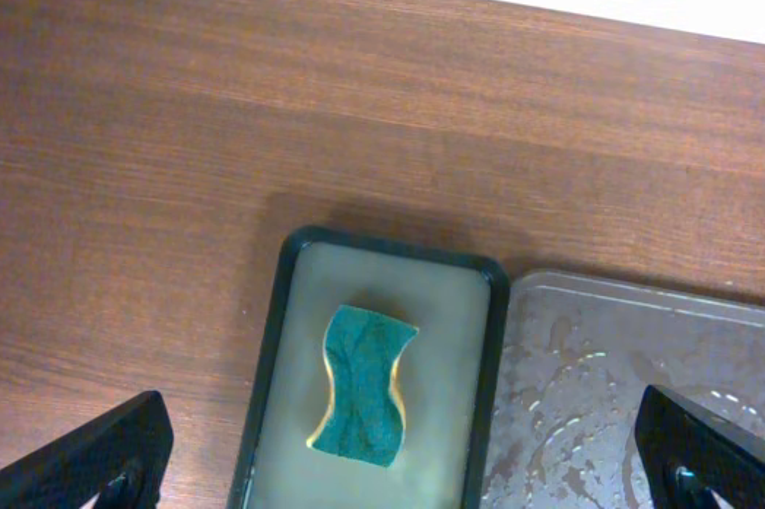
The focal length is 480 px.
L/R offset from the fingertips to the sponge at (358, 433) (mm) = 38 to the left
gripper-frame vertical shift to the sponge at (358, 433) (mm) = 222 down
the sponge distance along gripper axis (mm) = 197
